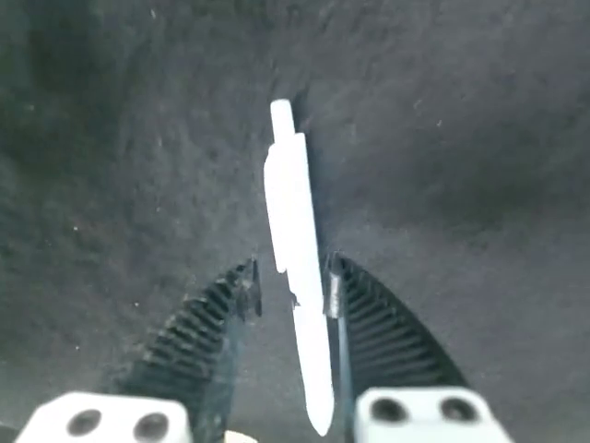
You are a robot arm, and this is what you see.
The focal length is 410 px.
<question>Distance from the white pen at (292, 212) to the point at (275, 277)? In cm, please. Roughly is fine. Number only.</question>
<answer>4</answer>
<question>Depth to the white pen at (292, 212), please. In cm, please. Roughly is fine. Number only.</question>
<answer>13</answer>
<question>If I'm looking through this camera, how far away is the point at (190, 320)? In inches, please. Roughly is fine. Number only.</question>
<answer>4</answer>
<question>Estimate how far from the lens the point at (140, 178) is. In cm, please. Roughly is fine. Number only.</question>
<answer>14</answer>
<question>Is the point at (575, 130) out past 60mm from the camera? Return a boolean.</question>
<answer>true</answer>
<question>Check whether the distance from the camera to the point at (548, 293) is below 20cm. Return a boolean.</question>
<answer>true</answer>
